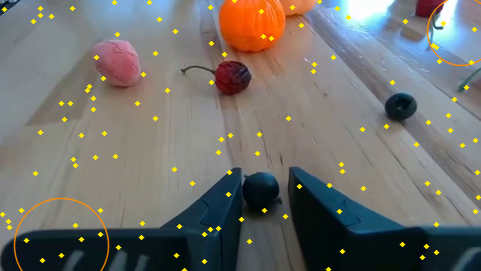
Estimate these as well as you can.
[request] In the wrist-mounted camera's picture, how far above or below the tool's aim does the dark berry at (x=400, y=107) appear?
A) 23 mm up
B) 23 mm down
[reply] A
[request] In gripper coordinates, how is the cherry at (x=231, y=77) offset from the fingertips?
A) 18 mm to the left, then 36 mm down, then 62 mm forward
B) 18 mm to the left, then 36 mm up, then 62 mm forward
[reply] B
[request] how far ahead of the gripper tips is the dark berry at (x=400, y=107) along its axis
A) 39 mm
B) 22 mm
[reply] A
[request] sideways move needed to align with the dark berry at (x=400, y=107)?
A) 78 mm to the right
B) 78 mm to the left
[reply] A
